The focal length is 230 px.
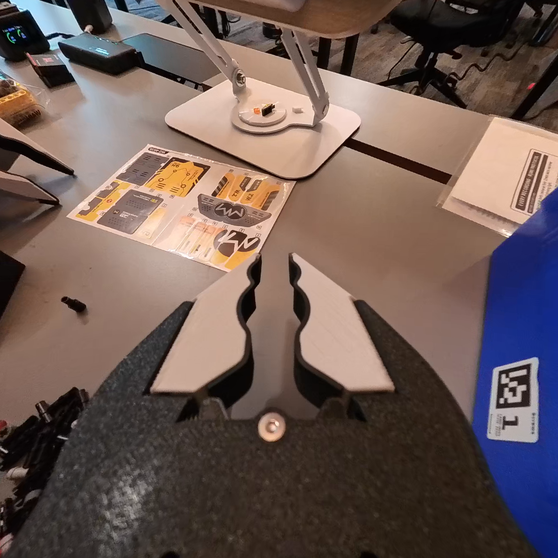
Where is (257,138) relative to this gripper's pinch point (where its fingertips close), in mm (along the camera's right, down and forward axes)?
(-27, -158, 135)

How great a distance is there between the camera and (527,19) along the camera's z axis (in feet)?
8.470

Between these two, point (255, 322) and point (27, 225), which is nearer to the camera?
point (255, 322)

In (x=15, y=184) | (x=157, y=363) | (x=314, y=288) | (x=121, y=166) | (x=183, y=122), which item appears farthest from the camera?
(x=183, y=122)

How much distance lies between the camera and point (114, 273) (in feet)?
0.640

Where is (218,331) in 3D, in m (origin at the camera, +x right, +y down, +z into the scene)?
(-0.021, 0.018, 0.082)

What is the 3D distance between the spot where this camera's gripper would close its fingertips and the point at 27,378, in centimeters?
18.5

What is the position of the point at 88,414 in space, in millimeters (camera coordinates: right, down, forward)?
(-47, 34, 58)

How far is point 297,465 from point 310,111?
1.213 feet

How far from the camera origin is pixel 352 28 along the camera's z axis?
0.133 m

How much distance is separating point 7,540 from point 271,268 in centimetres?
20.0

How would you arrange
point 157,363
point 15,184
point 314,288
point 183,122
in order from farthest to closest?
point 183,122 → point 15,184 → point 314,288 → point 157,363

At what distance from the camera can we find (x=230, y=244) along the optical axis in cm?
21.0

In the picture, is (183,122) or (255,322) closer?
(255,322)

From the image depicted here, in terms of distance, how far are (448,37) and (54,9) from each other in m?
1.823

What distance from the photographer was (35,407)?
0.464ft

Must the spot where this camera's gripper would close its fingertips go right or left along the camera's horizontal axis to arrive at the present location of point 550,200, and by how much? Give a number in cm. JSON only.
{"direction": "right", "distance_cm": 17.8}

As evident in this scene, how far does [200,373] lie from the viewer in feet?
0.222

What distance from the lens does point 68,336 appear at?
168mm

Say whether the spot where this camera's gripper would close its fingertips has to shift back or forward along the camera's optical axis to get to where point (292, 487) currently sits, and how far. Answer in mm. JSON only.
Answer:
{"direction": "back", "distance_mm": 109}

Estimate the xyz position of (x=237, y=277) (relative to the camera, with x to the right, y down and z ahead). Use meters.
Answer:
(-0.019, -0.001, 0.110)

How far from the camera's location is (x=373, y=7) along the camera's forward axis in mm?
123

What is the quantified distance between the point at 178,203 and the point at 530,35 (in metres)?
4.259

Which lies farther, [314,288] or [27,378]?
[27,378]

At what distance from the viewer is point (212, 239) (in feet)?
0.699

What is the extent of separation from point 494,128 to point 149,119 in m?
0.454

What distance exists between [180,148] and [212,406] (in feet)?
1.017
